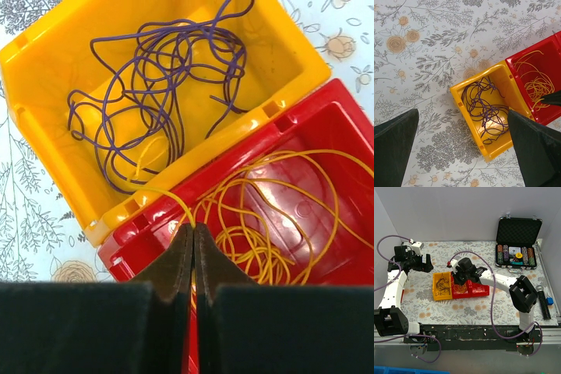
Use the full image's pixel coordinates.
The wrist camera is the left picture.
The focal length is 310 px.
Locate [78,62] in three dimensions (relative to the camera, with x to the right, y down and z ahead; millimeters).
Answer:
(-72, -83, 206)

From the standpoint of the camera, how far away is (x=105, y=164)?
0.239 meters

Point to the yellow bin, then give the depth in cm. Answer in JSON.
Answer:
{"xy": [32, 54], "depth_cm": 17.9}

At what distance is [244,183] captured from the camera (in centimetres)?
22.1

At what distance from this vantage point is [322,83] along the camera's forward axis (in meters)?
0.150

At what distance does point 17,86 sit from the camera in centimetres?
19.5

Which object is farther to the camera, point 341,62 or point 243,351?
point 341,62

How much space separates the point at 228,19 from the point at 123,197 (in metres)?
0.149

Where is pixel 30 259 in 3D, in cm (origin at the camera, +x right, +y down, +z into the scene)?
(-13.3, 6.1, 26.2)

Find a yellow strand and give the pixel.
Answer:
[185, 207]

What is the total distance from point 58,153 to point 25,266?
116 mm

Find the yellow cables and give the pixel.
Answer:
(299, 195)

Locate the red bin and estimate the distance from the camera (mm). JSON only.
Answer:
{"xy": [337, 117], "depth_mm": 150}

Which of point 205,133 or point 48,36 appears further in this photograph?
point 205,133

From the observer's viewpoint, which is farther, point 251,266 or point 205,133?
point 205,133

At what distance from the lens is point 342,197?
21.1cm

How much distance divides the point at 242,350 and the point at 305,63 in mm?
153

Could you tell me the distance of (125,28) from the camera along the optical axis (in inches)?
7.95

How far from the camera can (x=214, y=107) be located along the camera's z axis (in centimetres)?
23.2

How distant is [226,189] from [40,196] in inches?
6.16

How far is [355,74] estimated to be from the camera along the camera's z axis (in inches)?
8.59

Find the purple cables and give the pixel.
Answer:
(159, 70)
